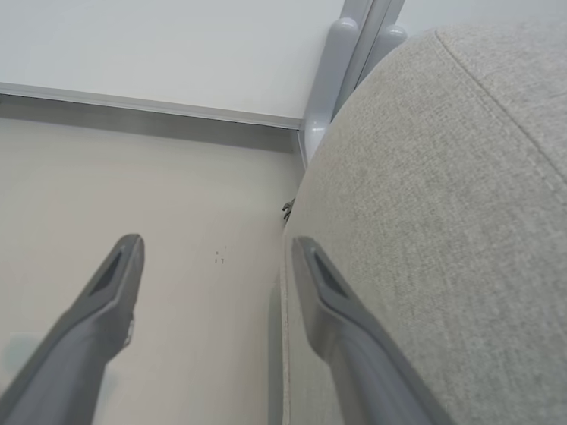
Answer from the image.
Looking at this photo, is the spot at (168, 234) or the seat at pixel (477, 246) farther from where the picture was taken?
The spot at (168, 234), by depth.

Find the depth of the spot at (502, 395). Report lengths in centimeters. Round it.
Its depth is about 12 cm.

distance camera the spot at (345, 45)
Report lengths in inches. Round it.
Around 21 in.

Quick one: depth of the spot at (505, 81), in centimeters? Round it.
19 cm, roughly.

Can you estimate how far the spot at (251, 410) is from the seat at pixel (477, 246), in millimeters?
Straight line: 299 mm.

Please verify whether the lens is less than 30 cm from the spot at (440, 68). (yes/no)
yes

